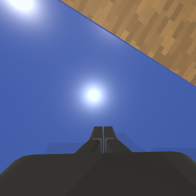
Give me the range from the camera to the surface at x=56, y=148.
6.3in.
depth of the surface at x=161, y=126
6.1in.
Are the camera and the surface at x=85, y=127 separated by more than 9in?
No.
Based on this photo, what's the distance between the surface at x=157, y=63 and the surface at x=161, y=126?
2.9in.
